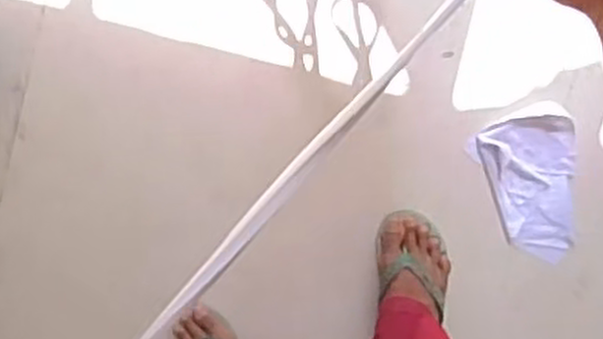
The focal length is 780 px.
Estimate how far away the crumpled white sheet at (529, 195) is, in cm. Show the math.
Edge pixels: (543, 111), (543, 260)
Physical size ≈ 21.7 cm
Size in the image = 260 − 111 = 149 px
Distance = focal length × physical size ÷ size in the image = 780 × 21.7 ÷ 149 = 113.6 cm
